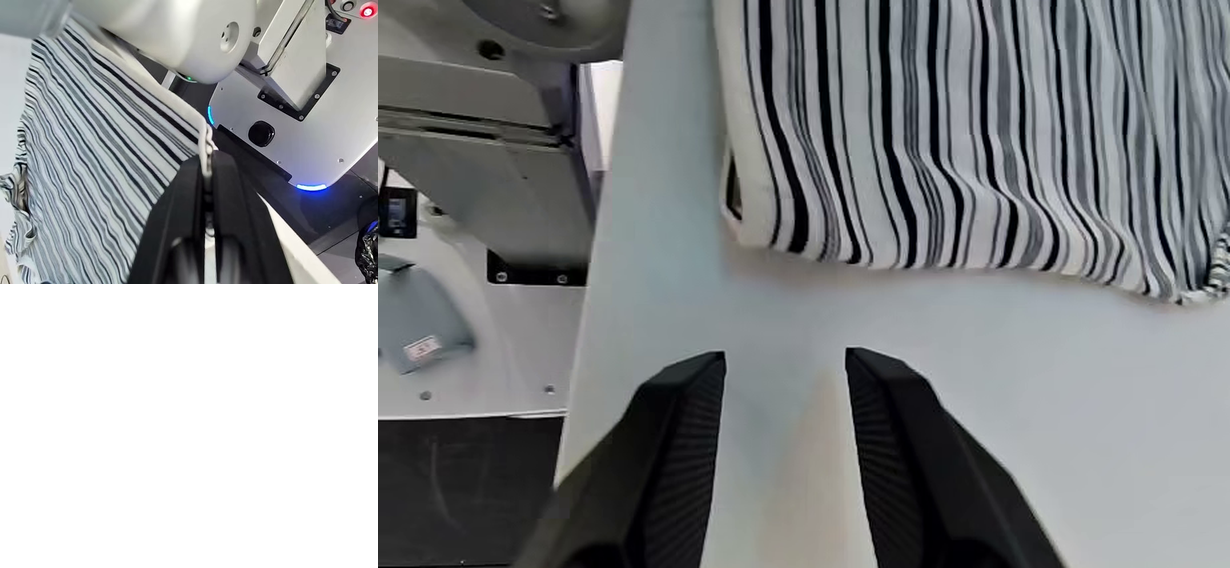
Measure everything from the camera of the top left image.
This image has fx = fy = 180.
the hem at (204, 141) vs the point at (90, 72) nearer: the hem at (204, 141)
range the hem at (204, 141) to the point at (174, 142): 27 millimetres
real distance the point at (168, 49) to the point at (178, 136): 77 millimetres
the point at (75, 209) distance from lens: 214 millimetres
